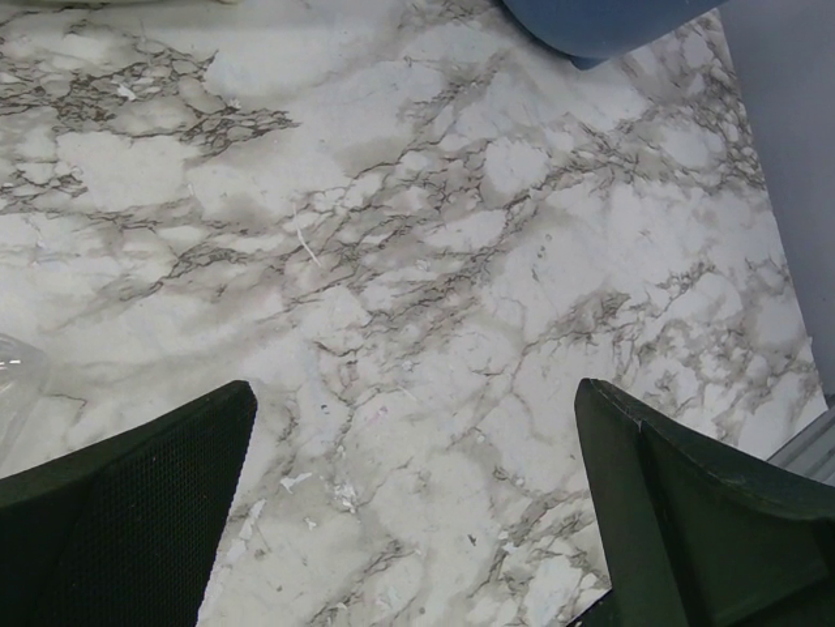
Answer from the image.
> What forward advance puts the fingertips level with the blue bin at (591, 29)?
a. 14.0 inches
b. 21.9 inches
a
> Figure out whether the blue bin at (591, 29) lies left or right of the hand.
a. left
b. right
b
